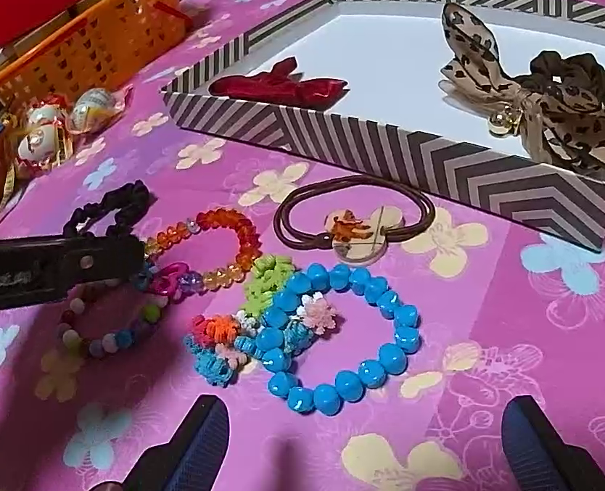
1. how about the spot at pixel (450, 200), is it farther than 85 mm from the camera
(yes/no)
yes
2. Which is the more faraway one, the spot at pixel (199, 365) or the spot at pixel (321, 407)?
spot at pixel (199, 365)
3. Give an estimate of the distance between the spot at pixel (241, 162) and the spot at pixel (199, 365). (Unit: millimetres) Just the number.
151
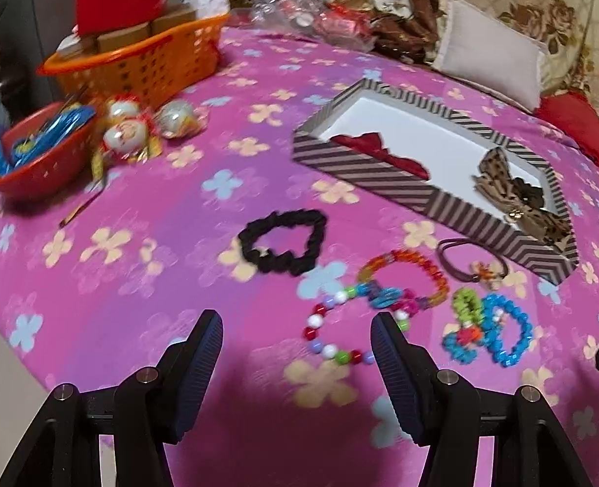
4. how about the spot at pixel (311, 347), is it farther than 78 mm from the camera
(yes/no)
yes
5. Which is the more faraway one, the spot at pixel (229, 340) or the spot at pixel (444, 231)?
spot at pixel (444, 231)
6. Give an estimate of the distance between the spot at pixel (71, 182) and the spot at pixel (229, 340). (Unit: millimetres) Just the number.
274
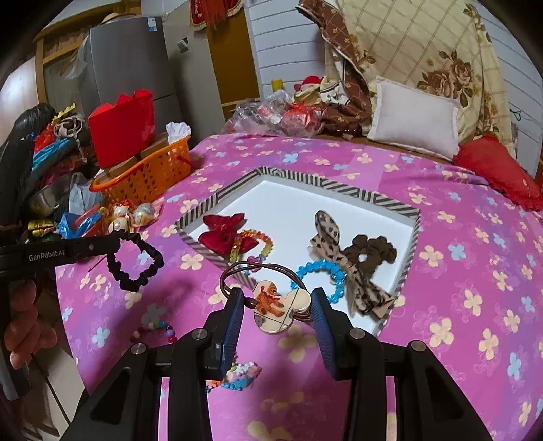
7. how about the spot at pixel (205, 303), is it farther than 360 mm from the camera
(yes/no)
no
8. Which is the more faraway one, the spot at pixel (370, 142) or the spot at pixel (266, 66)?
spot at pixel (266, 66)
9. Give an estimate of the distance between the spot at pixel (205, 303) and the spot at pixel (329, 91). (Unit: millimetres) Just the number.
1004
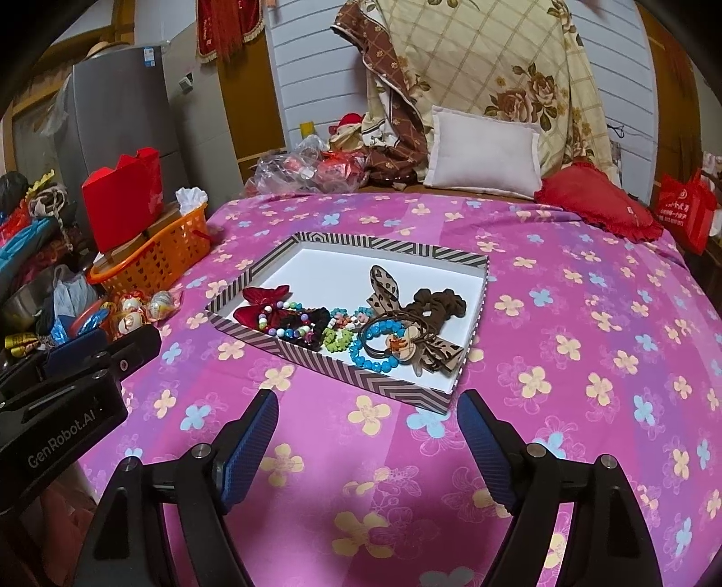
10. how about the spot at pixel (269, 535), is it farther than 87 mm from the camera
(yes/no)
yes
11. Which is the more faraway one, the spot at pixel (320, 362) or the spot at pixel (393, 212)?
spot at pixel (393, 212)
12. Give an estimate of the distance between the spot at pixel (551, 239) and the spot at pixel (320, 362). (Unit: millimetres) Just the number.
504
